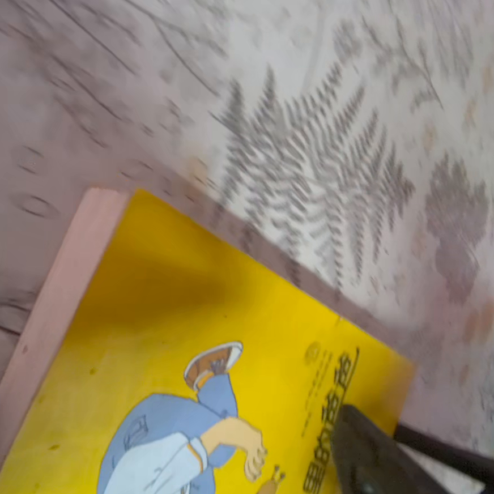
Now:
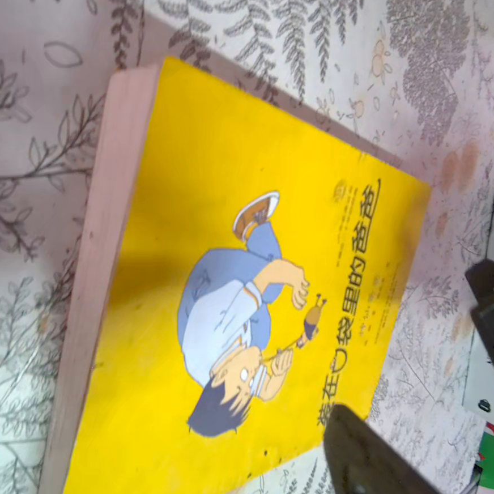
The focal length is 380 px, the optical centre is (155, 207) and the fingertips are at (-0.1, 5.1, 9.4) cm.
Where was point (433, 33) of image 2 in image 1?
[460, 216]
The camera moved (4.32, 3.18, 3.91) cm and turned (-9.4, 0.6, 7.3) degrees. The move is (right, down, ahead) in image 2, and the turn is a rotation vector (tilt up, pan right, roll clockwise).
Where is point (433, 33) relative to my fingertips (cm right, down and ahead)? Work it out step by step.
Same point in image 1: (460, 216)
Lens distortion: small, but non-square pixels can throw off triangulation
Depth by eye ≈ 22.6 cm
Right of the camera ≈ 16.6 cm
Down from the camera ≈ -9.7 cm
From the fingertips = (right, down, depth) - fingertips = (16.6, -9.7, 22.6) - (-0.1, 5.1, 9.4) = (16.7, -14.8, 13.2) cm
Between the fingers? no
